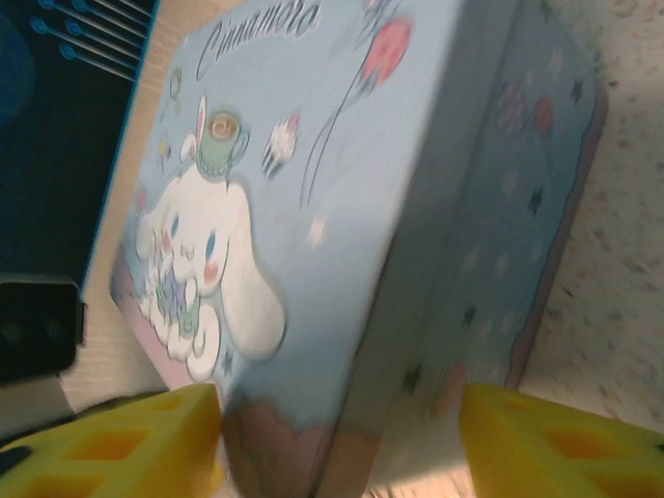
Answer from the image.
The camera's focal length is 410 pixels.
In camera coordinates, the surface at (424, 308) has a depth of 0.079 m.
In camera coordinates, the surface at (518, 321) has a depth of 0.109 m.
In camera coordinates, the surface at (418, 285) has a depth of 0.076 m.
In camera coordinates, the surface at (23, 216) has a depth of 0.616 m.
